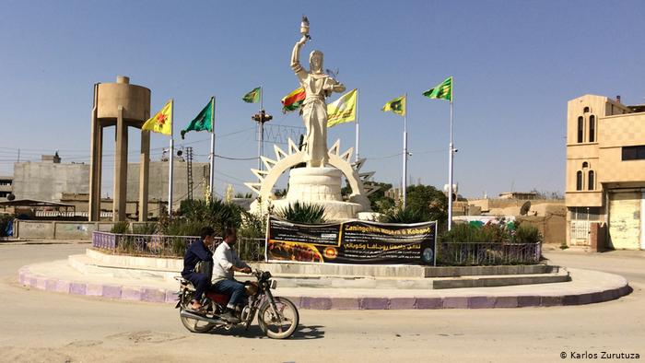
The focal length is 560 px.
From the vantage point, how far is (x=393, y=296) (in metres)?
11.1

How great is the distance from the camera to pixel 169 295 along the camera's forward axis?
35.8 feet

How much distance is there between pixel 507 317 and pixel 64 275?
1065cm

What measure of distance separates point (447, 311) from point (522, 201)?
6006 centimetres

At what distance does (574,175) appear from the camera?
35.1 meters

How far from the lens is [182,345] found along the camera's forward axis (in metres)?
7.06

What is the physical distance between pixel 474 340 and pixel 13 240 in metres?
32.7

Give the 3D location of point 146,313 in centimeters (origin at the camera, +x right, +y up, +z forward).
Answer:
(-302, -226, 955)

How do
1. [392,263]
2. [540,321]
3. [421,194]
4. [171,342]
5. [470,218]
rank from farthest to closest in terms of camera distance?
1. [421,194]
2. [470,218]
3. [392,263]
4. [540,321]
5. [171,342]

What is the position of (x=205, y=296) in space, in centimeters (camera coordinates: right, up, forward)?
(-162, -160, 778)

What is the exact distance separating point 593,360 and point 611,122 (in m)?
30.4

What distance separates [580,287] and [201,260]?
9684 mm

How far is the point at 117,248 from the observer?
15.5 metres

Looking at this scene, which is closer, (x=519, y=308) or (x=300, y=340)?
(x=300, y=340)

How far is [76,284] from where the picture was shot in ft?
39.3

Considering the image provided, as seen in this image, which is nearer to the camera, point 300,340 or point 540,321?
point 300,340

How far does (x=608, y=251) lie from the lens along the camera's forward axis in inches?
1271

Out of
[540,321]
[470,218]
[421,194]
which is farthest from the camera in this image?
[421,194]

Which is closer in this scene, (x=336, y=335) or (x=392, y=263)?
(x=336, y=335)

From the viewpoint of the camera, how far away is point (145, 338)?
24.3ft

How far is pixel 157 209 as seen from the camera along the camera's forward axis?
61562 mm

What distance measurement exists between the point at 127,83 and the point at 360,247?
29880mm

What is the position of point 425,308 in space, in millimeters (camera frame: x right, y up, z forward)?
(1995, -2460, 10852)
